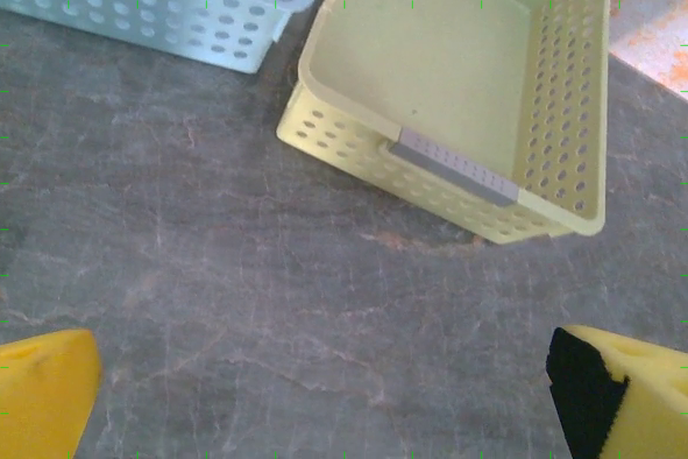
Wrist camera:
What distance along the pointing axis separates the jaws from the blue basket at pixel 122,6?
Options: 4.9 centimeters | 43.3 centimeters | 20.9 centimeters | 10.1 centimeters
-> 20.9 centimeters
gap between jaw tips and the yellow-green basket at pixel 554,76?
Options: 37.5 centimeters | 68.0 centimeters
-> 37.5 centimeters
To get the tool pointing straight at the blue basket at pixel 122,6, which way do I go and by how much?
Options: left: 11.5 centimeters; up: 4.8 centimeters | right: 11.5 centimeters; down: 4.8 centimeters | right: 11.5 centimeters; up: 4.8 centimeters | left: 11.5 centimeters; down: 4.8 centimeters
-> left: 11.5 centimeters; up: 4.8 centimeters
